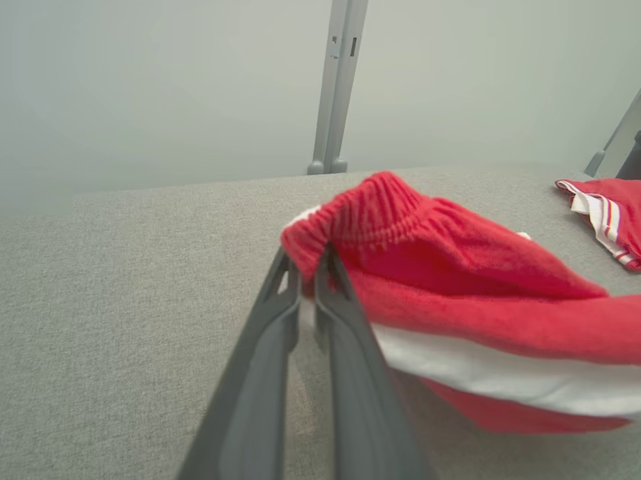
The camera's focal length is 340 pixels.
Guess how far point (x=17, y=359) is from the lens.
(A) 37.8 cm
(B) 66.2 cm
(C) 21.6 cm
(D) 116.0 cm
(C)
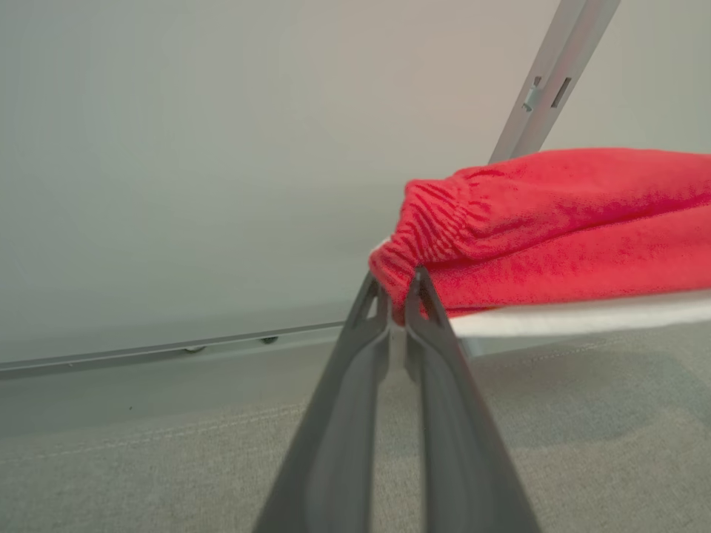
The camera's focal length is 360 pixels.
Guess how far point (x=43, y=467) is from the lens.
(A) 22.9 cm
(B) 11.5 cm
(A)
